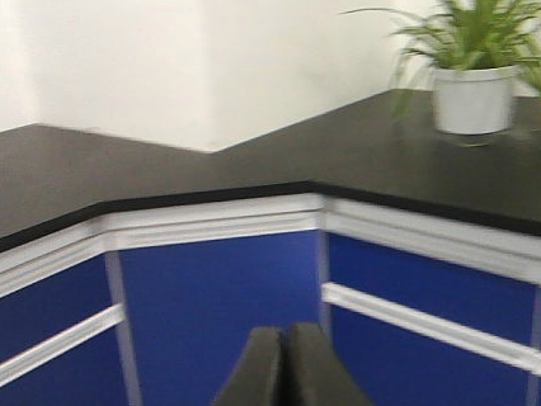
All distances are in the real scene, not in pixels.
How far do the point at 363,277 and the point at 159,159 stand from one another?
1.590ft

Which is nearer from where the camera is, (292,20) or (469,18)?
(469,18)

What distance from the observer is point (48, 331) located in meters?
1.057

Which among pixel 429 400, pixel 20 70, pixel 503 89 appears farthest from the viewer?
pixel 20 70

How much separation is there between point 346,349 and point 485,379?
0.277m

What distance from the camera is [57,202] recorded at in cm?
109.1

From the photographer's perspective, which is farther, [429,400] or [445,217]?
[429,400]

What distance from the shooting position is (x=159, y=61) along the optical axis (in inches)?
51.46

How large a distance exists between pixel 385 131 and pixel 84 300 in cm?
68.9

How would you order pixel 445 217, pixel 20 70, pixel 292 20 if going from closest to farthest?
1. pixel 445 217
2. pixel 292 20
3. pixel 20 70

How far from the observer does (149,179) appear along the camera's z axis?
1.158m

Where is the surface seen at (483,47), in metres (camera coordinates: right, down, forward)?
(0.402, -0.294, 1.182)

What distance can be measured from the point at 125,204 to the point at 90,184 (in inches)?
4.91

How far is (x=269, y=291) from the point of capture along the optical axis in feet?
3.798

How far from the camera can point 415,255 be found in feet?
3.292

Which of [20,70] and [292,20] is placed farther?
[20,70]

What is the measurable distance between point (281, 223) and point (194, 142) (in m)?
0.309

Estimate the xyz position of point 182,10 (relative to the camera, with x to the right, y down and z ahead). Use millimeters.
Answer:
(-169, -370, 1211)

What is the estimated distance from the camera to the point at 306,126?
4.654 feet

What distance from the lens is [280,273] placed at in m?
1.147

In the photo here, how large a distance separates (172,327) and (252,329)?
0.150 metres

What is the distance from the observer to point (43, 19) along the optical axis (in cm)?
156.1

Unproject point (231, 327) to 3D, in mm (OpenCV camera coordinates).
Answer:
(-73, 237, 1182)
